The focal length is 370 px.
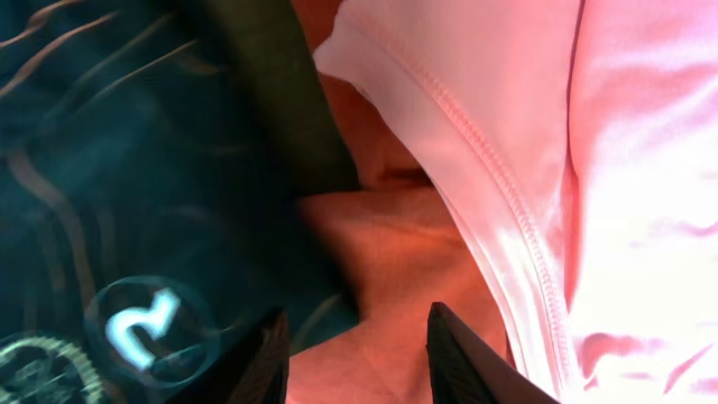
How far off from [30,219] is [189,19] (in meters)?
0.081

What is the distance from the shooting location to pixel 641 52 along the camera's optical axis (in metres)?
0.112

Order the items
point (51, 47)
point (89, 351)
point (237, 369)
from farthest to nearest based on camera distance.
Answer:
1. point (89, 351)
2. point (51, 47)
3. point (237, 369)

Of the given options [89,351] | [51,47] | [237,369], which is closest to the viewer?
[237,369]

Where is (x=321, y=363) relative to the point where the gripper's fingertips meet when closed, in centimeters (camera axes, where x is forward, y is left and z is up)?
(3.9, 1.2, -2.5)

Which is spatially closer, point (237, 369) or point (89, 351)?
point (237, 369)

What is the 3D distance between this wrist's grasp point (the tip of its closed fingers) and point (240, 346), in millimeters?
33

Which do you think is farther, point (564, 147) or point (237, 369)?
point (564, 147)

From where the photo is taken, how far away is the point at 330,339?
131 mm

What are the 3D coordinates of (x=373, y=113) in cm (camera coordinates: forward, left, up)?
(11.6, -0.6, 2.8)

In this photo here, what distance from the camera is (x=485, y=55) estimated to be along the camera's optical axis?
10.7 centimetres

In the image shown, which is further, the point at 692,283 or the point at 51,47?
the point at 692,283

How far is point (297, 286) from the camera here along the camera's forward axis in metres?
0.124

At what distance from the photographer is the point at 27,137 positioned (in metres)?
0.109

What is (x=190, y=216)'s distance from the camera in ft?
0.380

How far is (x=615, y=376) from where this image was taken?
0.151m

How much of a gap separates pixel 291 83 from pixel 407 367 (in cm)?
10.8

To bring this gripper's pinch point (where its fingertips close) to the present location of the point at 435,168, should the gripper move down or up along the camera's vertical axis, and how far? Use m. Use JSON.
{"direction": "up", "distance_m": 0.045}

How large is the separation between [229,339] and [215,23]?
10.3cm

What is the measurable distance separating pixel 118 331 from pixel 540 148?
0.157 metres

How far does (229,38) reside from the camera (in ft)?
0.358

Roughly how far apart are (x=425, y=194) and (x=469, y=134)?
0.023m

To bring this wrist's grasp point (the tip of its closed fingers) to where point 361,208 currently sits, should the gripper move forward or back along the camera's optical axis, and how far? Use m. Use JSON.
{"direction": "forward", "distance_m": 0.026}

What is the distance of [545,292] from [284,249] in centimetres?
9.5

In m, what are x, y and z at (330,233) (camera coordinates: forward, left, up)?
(0.122, 0.008, -0.011)

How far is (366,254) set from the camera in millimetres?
125

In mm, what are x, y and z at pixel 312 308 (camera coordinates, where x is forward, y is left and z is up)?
(126, 15, -37)
